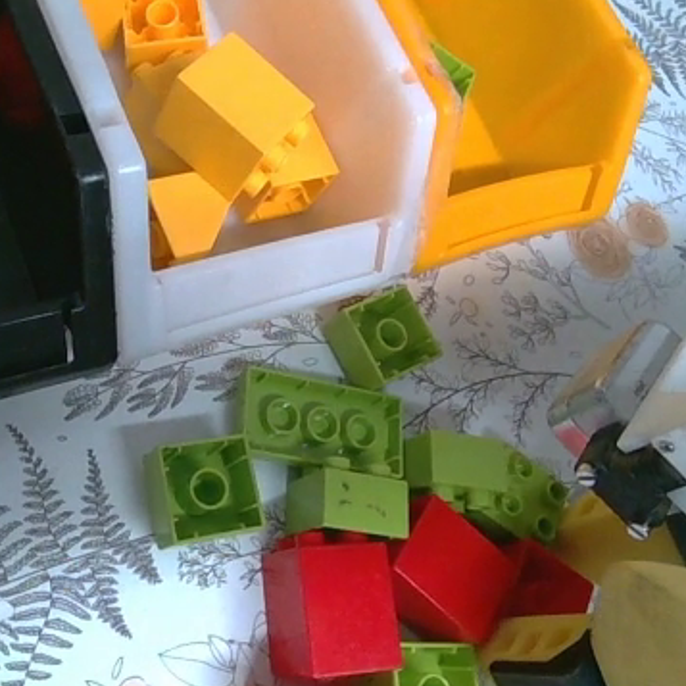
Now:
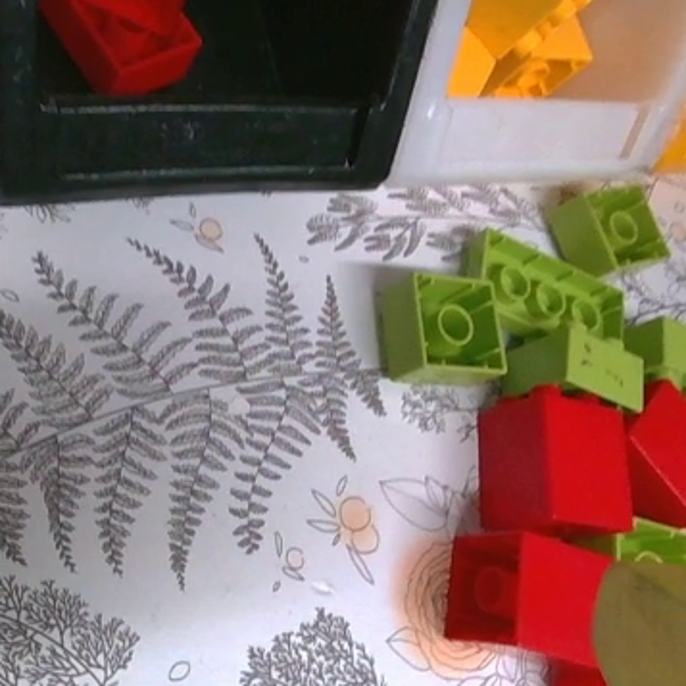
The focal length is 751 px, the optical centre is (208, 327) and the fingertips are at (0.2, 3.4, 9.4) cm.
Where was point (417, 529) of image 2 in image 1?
out of view
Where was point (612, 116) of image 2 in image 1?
[352, 238]
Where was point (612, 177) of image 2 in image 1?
[373, 288]
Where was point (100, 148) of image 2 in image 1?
out of view
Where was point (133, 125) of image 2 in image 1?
out of view
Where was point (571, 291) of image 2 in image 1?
[351, 405]
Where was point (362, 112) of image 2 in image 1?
[66, 313]
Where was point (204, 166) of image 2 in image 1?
out of view
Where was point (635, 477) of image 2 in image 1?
[404, 608]
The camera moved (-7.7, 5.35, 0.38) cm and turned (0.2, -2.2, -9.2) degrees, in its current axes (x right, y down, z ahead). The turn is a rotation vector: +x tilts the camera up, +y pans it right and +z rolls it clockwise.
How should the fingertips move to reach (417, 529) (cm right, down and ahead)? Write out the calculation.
In image 1: out of view, so can't triangulate
Estimated depth ≈ 23.5 cm
Right of the camera = (x - centre x) * depth / focal length = (417 - 208) * 23.5 / 751 = 6.5 cm
Down from the camera = (y - centre y) * depth / focal length = (529 - 327) * 23.5 / 751 = 6.3 cm
Offset = (right, down, depth) - fingertips = (6.5, 6.3, 23.5) - (0.2, 3.4, 9.4) = (6.3, 2.9, 14.1) cm
Between the fingers? no
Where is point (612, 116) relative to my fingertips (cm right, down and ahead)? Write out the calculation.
In image 1: (352, 238)
Lens distortion: small
With the camera's turn undone = (352, 238) rotated by (-0.2, 2.2, 9.2) degrees = (394, 267)
Disparity in x = 394 - 612 = -218 px
Pixels from centre = 394 - 208 = 186 px
Depth = (focal length * move right - pixels from centre * move ahead) / disparity = (751 * (-7.7) - 186 * 0.38) / (-218) = (-5782.7 - 70.68) / (-218) = -5853.38 / (-218) = 26.9 cm
Right of the camera ≈ 14.7 cm
Down from the camera ≈ -7.6 cm
Offset = (right, down, depth) - fingertips = (14.7, -7.6, 26.9) - (0.2, 3.4, 9.4) = (14.5, -11.0, 17.5) cm
Between the fingers? no
